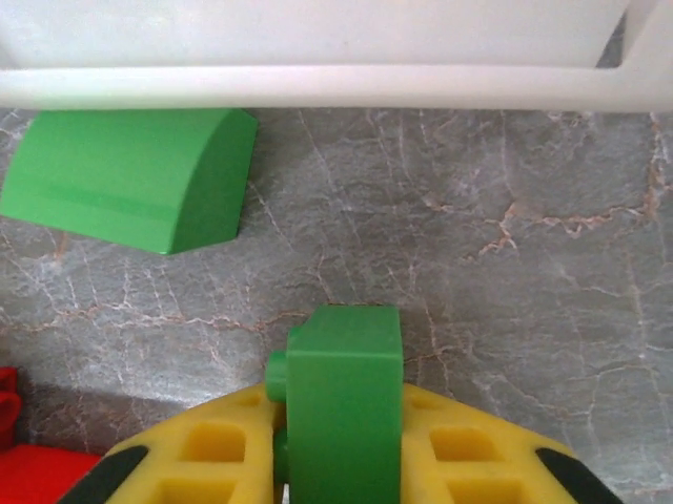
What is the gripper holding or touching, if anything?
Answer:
A green toy brick
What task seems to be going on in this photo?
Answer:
The gripper seems to be picking up or moving toy building bricks.
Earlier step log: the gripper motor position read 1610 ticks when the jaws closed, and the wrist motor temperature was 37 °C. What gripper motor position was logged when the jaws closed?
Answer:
1610 ticks
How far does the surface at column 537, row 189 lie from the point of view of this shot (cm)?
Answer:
9.0 centimeters
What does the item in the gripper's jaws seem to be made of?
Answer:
It seems to be made of plastic.
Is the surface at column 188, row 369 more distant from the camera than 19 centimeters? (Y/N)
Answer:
N
